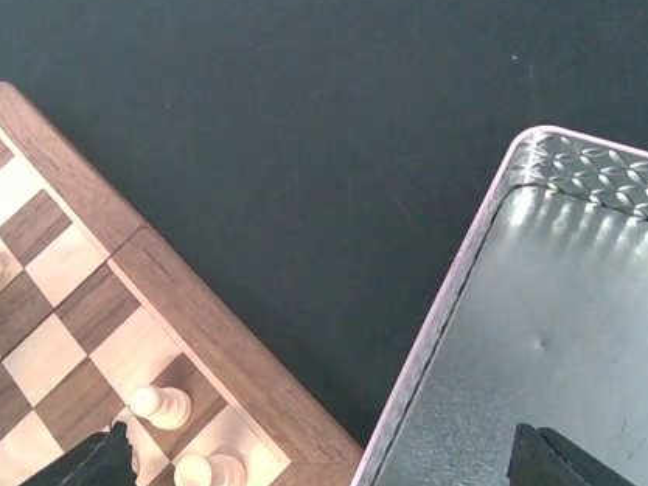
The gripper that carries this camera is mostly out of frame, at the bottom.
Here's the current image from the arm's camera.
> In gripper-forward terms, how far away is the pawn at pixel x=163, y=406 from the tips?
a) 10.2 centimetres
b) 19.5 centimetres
a
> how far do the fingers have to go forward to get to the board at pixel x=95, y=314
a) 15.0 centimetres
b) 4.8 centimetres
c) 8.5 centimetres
a
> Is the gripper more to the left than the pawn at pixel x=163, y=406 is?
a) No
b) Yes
a
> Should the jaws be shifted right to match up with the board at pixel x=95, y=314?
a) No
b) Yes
a
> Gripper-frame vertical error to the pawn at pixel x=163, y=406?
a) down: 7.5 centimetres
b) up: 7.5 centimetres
a
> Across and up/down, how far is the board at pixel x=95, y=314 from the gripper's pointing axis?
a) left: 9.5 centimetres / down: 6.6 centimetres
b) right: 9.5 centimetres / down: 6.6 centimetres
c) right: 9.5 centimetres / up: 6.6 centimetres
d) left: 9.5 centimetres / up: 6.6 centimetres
a
